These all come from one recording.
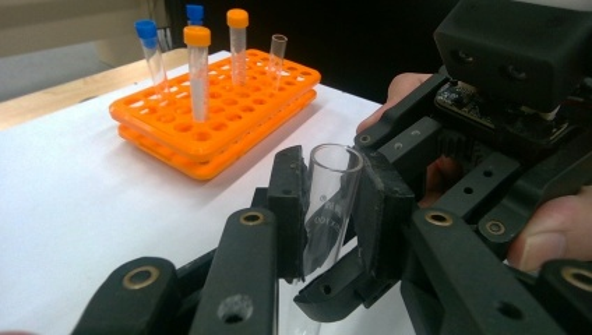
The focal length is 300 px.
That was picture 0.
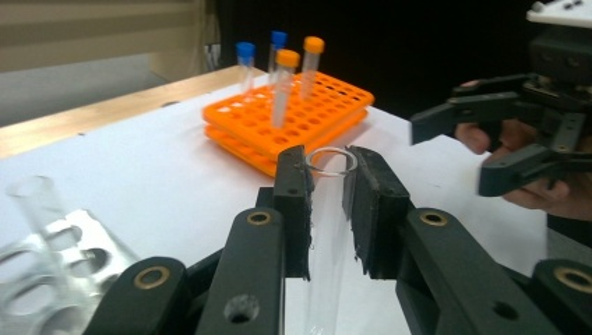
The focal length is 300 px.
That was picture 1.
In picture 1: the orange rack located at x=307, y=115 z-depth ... 381 millimetres.
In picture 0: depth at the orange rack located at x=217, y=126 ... 294 millimetres.
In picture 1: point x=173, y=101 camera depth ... 498 millimetres.
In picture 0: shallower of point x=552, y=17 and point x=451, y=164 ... Point x=552, y=17.
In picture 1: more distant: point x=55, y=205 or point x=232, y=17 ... Point x=232, y=17.
